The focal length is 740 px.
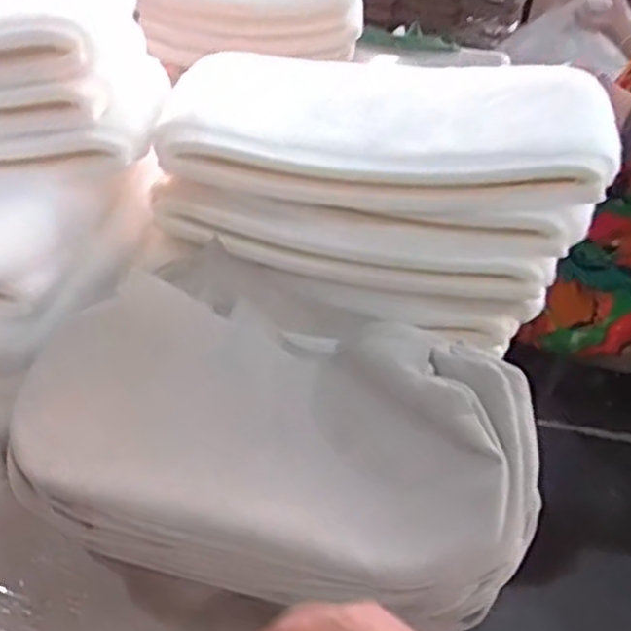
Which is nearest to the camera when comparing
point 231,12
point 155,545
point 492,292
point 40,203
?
point 155,545

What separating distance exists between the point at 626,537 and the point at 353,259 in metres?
1.158

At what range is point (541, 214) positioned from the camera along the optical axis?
779 mm

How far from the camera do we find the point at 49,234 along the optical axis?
2.540 feet

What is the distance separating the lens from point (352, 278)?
2.978 ft

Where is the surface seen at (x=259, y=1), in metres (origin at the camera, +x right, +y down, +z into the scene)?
(-0.120, -0.632, 1.602)

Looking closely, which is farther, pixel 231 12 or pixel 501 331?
pixel 231 12

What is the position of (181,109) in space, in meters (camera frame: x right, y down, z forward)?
(-0.158, -0.238, 0.891)

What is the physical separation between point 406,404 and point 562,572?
1098 mm

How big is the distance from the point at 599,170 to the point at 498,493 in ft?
1.113

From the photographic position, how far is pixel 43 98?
2.500 feet

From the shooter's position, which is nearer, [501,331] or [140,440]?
[140,440]

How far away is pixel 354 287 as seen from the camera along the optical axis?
3.015 feet

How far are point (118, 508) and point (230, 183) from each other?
38.8 centimetres

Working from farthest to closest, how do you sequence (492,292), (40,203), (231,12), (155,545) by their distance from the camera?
(231,12), (492,292), (40,203), (155,545)

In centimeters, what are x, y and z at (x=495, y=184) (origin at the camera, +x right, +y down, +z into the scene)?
(17.0, -12.3, 76.3)

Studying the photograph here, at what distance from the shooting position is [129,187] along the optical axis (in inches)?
36.29

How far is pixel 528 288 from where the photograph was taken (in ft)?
2.767

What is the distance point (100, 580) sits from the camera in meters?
0.735

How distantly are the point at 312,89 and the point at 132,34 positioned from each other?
0.700 ft

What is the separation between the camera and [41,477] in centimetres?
62.9

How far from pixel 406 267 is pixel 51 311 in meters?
0.397

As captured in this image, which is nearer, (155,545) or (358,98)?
(155,545)
